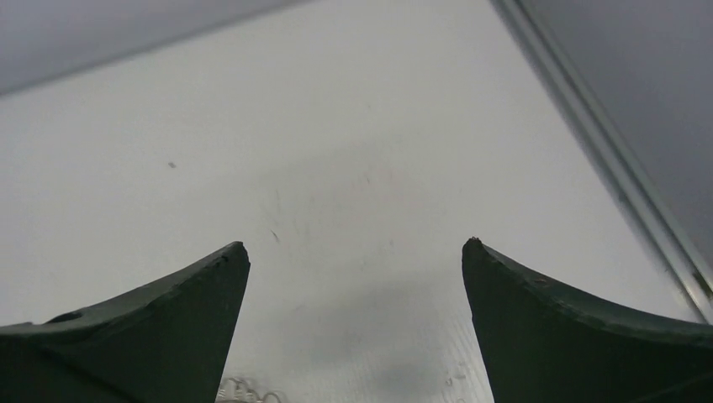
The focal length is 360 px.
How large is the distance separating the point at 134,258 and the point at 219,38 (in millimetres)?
262

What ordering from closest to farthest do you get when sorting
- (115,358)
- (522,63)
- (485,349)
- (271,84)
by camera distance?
(115,358)
(485,349)
(522,63)
(271,84)

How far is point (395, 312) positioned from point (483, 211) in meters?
0.11

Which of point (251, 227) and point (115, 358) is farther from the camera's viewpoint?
point (251, 227)

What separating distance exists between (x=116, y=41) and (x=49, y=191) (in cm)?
19.0

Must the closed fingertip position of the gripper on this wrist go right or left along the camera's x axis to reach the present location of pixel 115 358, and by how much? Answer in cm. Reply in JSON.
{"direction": "left", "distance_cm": 4.4}

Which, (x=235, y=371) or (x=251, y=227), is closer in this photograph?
(x=235, y=371)

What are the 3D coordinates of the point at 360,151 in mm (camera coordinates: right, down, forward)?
(3, -48, 325)

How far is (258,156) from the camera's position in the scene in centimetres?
34.2

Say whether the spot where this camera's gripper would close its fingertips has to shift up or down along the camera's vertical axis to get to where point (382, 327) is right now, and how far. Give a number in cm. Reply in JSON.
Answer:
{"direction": "down", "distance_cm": 7.5}

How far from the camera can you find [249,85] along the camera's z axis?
0.38 meters

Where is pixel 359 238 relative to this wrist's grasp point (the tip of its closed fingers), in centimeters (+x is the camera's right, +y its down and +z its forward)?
(0.3, 1.0, 14.9)

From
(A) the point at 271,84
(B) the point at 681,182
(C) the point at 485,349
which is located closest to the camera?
(C) the point at 485,349

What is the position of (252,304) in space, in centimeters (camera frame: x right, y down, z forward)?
(-8.4, 8.1, 29.2)

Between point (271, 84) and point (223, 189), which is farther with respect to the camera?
point (271, 84)

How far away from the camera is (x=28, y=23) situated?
38.4 centimetres

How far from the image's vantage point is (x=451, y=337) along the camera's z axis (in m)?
0.26

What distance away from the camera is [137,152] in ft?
1.22

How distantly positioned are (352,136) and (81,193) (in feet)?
0.92

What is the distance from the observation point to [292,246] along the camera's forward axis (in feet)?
1.00

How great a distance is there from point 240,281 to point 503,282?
0.09m

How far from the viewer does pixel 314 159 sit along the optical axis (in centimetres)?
32.9

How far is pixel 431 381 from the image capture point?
0.841 feet

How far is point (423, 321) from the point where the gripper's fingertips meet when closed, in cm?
14.8

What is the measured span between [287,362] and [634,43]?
0.37 m

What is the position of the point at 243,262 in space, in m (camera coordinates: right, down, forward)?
(-0.045, 0.023, 0.142)

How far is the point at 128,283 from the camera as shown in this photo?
31.6 cm
